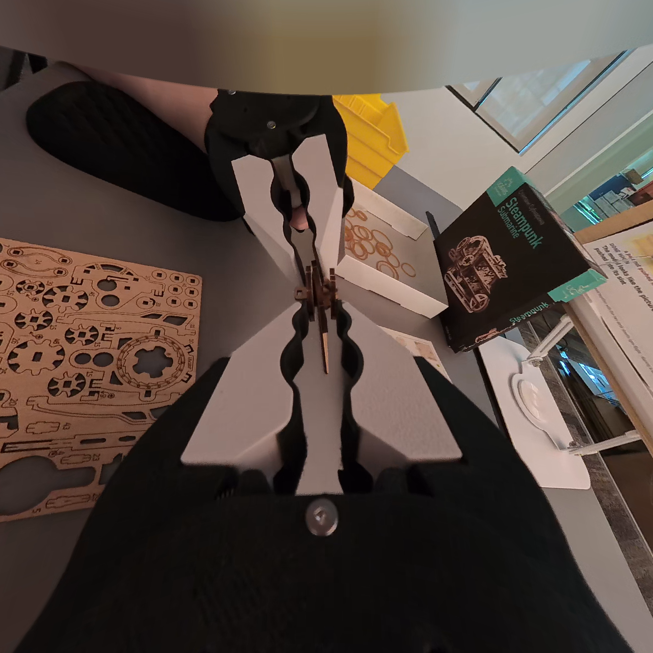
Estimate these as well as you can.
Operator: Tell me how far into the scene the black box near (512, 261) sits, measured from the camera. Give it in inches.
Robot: 13.0 inches.
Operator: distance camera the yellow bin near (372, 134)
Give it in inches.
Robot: 15.0 inches.
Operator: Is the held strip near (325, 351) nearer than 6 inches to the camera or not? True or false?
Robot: False.
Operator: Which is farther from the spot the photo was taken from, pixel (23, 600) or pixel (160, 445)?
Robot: Pixel (23, 600).
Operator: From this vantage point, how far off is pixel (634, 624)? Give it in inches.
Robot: 11.8 inches.
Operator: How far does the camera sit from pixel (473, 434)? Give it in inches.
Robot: 2.7 inches.
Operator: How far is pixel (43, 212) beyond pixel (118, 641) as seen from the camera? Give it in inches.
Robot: 6.6 inches.
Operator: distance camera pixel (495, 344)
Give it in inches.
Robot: 17.8 inches.
